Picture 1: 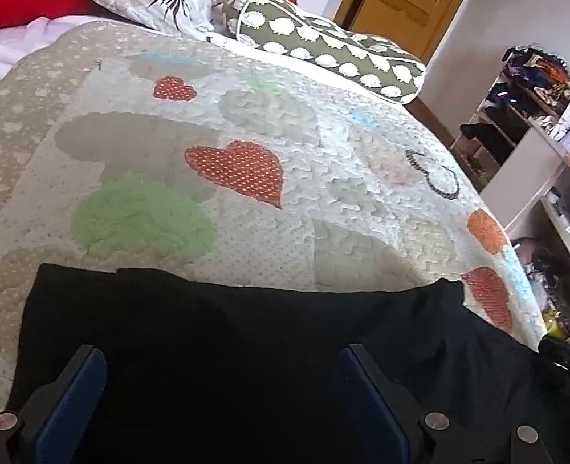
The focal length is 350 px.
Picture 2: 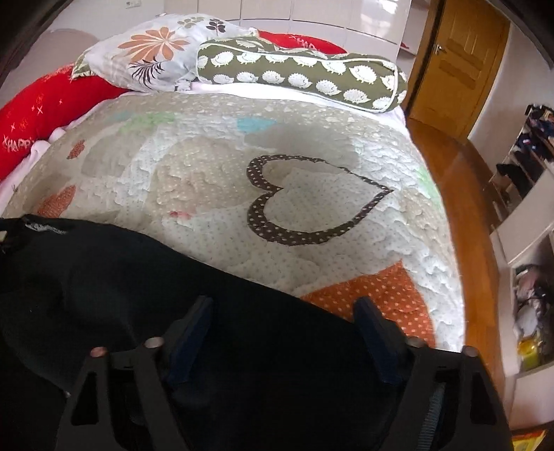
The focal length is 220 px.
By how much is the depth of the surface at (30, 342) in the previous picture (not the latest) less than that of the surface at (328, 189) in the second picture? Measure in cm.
5.5 cm
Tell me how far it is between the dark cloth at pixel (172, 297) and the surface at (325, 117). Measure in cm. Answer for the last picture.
28.9 cm
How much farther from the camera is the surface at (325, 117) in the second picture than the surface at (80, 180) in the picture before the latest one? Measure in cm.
5.4 cm
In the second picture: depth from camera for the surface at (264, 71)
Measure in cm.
32.6 cm
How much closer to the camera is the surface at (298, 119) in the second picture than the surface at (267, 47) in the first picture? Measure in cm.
29.9 cm
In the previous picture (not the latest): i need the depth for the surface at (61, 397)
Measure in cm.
6.9 cm
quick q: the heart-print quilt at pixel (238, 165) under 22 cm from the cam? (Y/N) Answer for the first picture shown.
N
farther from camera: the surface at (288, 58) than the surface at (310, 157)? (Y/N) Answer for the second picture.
Y
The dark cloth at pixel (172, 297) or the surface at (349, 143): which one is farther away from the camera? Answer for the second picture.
the surface at (349, 143)
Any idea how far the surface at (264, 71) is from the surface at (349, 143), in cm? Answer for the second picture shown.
23.6 cm
